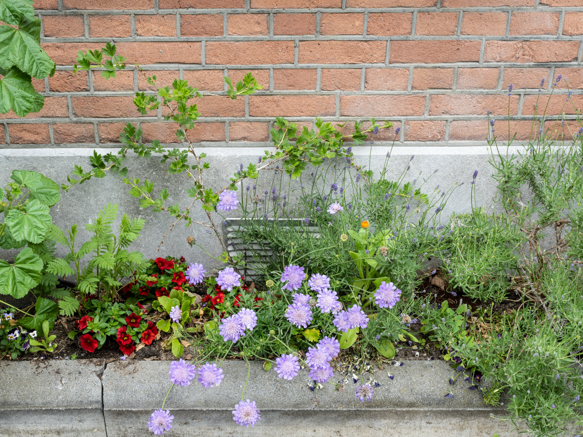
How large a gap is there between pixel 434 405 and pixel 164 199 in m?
1.28

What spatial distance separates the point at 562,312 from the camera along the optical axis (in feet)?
7.69

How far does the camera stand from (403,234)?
2.54 m

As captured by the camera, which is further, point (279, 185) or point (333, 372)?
point (279, 185)

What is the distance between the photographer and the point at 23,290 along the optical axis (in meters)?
2.05

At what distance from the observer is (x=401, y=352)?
2.51 metres

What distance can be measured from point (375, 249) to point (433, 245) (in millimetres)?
350

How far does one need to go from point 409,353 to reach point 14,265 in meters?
1.46

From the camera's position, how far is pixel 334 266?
8.52ft

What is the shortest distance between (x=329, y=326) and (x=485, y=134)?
1103 mm

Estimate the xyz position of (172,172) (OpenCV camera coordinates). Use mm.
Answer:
(-480, -187, 2609)

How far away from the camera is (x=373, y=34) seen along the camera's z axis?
2.63 m

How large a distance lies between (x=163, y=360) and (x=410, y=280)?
98 cm

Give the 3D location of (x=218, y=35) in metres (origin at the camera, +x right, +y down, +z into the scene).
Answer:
(-0.29, -0.72, 2.59)

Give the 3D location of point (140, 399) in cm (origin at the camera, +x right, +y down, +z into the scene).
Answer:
(-54, 65, 228)

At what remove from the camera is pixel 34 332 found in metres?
2.39

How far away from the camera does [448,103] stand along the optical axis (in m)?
2.77

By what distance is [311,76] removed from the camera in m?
2.68

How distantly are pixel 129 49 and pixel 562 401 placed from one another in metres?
2.04

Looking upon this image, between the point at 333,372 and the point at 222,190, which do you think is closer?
the point at 333,372
